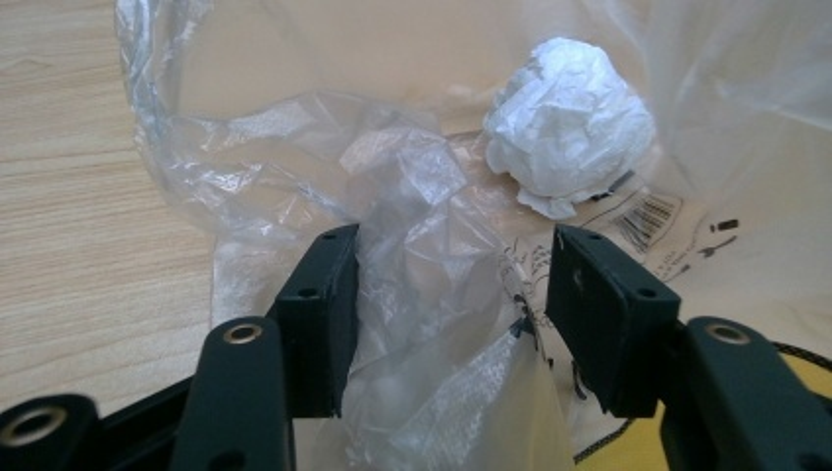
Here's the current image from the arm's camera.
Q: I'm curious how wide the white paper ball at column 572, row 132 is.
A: 0.047 metres
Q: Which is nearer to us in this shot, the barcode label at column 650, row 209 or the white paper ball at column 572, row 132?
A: the white paper ball
